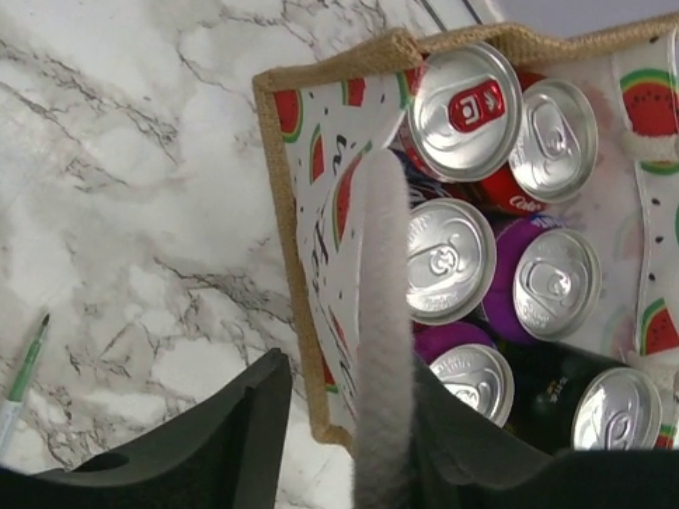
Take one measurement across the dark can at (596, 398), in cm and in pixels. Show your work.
Actual span ≈ 6.6 cm
Edge pixels: (515, 398), (661, 398)
Span in the image = 661 - 515 = 146 px
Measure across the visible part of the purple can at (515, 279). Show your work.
Actual span ≈ 5.8 cm
Edge pixels: (501, 335), (531, 216)
Span in the image = √((531 - 501)² + (335 - 216)²) = 123 px
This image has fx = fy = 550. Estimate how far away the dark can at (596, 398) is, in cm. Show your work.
Depth = focal length · actual span / span in the image = 550 · 6.6 / 146 = 24.9 cm
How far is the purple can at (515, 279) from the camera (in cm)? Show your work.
Depth = focal length · actual span / span in the image = 550 · 5.8 / 123 = 25.9 cm
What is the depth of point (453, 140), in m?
0.20
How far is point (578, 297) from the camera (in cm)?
26.4
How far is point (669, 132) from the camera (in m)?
0.23
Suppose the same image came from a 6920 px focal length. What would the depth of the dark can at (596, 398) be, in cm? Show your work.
Depth = focal length · actual span / span in the image = 6920 · 6.6 / 146 = 312.8 cm
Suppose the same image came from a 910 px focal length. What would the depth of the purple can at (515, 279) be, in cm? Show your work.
Depth = focal length · actual span / span in the image = 910 · 5.8 / 123 = 42.9 cm
